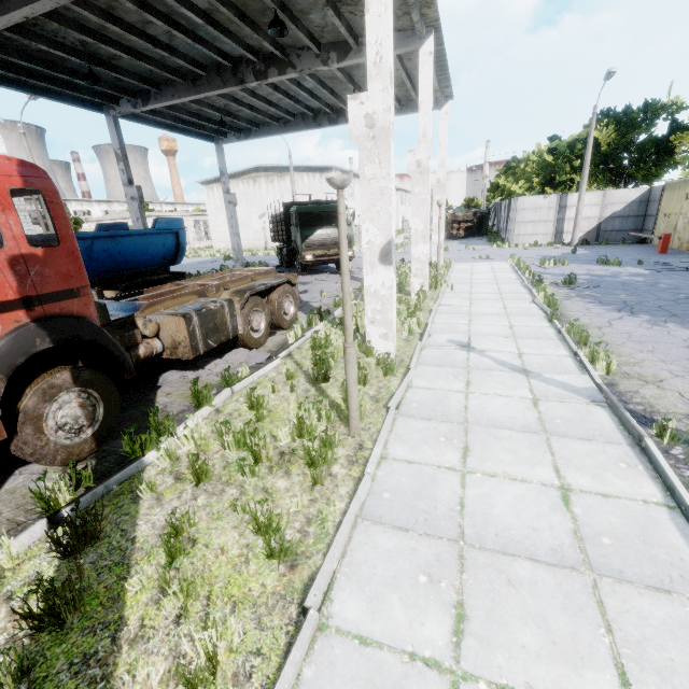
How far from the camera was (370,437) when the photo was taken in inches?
187

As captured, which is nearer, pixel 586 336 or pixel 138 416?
pixel 138 416

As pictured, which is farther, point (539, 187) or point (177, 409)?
point (539, 187)

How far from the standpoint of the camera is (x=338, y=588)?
283 cm

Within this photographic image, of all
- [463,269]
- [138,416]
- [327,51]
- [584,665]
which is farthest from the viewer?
[463,269]

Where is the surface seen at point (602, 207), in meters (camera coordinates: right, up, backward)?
(18.86, 10.04, -25.20)

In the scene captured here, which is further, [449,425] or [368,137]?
[368,137]

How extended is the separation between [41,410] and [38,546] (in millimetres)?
1549

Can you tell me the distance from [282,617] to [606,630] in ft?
7.68

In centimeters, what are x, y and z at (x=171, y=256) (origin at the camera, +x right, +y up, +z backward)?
(-616, 313, -1229)

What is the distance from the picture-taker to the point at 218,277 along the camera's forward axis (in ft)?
29.0

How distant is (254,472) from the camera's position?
13.4 feet

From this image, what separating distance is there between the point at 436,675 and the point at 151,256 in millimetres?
12607

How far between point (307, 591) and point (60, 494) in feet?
9.91

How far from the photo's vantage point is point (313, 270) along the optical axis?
20.9 meters

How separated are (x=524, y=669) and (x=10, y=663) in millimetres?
3437

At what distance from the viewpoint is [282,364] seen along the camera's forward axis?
743 centimetres

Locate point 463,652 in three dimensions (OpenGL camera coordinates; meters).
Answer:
(0.82, -2.12, -2.36)

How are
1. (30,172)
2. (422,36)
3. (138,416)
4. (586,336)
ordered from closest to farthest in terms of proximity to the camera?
(30,172) → (138,416) → (586,336) → (422,36)

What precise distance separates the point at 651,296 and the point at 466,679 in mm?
12913

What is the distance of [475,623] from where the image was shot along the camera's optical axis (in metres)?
2.53

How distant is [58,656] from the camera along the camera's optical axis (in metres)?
2.49

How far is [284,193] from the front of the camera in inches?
1470
